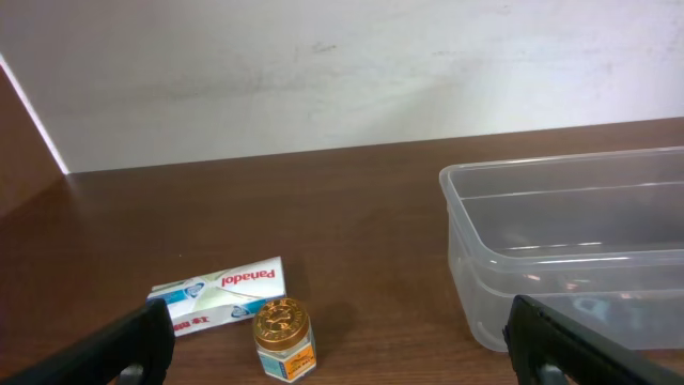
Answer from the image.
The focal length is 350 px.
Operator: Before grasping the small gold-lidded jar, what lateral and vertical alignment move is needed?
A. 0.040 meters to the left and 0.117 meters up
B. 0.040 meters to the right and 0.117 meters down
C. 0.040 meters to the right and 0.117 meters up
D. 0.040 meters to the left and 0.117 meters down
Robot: D
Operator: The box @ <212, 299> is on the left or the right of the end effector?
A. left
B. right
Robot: A
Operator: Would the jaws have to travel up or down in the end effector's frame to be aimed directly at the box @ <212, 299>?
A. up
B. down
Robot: B
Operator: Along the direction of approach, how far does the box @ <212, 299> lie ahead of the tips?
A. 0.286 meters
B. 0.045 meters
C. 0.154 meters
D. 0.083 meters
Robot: C
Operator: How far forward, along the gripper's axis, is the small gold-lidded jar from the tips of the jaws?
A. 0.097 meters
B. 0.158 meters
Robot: A
